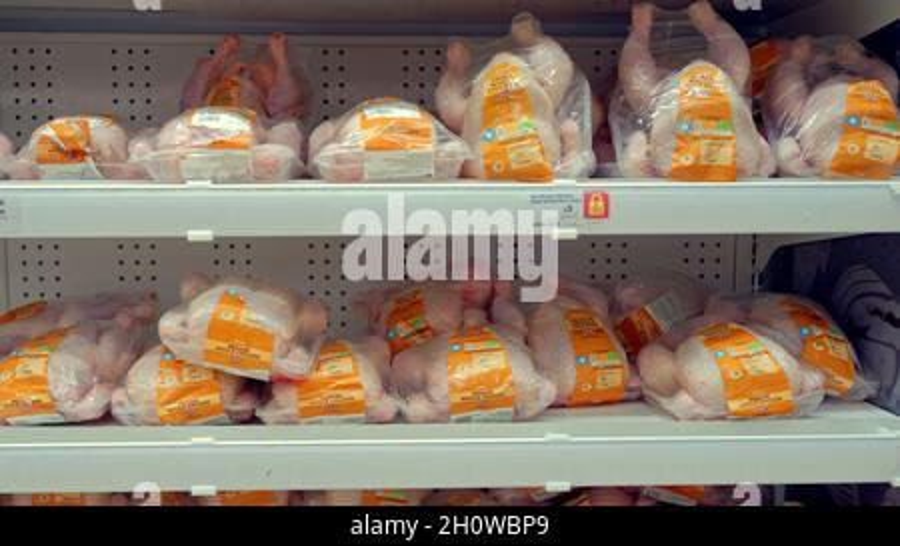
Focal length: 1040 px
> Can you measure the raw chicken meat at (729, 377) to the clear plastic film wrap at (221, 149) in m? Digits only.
0.70
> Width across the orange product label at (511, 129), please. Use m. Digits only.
0.07
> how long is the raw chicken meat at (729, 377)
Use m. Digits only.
0.24
